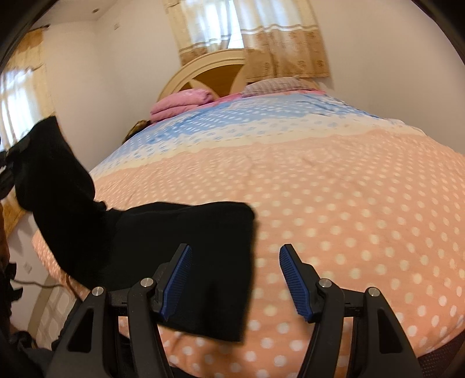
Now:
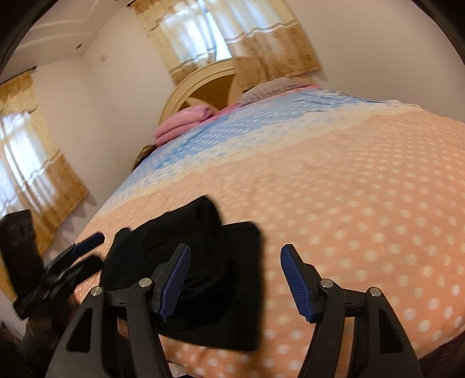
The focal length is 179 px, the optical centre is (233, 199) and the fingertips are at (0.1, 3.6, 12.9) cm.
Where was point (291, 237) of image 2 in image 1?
[285, 226]
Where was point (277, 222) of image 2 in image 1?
[272, 209]
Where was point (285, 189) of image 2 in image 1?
[283, 179]
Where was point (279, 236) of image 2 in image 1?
[273, 223]
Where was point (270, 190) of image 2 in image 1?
[267, 178]
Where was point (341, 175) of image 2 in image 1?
[342, 175]
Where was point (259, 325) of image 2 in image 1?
[245, 315]
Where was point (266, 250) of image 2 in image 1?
[258, 235]
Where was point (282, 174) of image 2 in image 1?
[281, 165]
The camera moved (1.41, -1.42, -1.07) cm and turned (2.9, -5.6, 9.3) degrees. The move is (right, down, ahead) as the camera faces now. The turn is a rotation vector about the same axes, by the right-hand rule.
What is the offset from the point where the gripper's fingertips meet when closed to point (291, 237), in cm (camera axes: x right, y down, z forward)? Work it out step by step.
In image 1: (285, 226)
Lens distortion: small
Without the rotation = (285, 226) rotated by (-2.9, 5.6, -9.3) degrees = (310, 226)
Parallax in x = 310 - 291 = 19 px
Pixels from centre = 310 - 233 = 77 px
Depth = (focal length * move right - pixels from centre * move ahead) / parallax = (179 * 1.41 - 77 * (-1.07)) / 19 = (252.39 - (-82.39)) / 19 = 334.78 / 19 = 17.6 cm
Right of the camera: about 6.0 cm
Down from the camera: about 3.9 cm
From the fingertips = (right, down, depth) - fingertips = (6.0, 3.9, 17.6) - (0.1, 3.6, 12.9) = (5.9, 0.3, 4.7) cm
Between the fingers? no
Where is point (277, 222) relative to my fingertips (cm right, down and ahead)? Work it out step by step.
In image 1: (272, 209)
Lens distortion: small
Without the rotation = (272, 209) rotated by (-2.9, 5.6, -9.3) degrees = (293, 210)
Parallax in x = 293 - 277 = 16 px
Pixels from centre = 293 - 233 = 60 px
Depth = (focal length * move right - pixels from centre * move ahead) / parallax = (179 * 1.41 - 60 * (-1.07)) / 16 = (252.39 - (-64.2)) / 16 = 316.59 / 16 = 19.8 cm
Right of the camera = (x - centre x) * depth / focal length = (277 - 233) * 19.8 / 179 = 4.9 cm
Down from the camera = (y - centre y) * depth / focal length = (222 - 199) * 19.8 / 179 = 2.5 cm
From the fingertips = (right, down, depth) - fingertips = (4.9, 2.5, 19.8) - (0.1, 3.6, 12.9) = (4.8, -1.1, 6.9) cm
Between the fingers? no
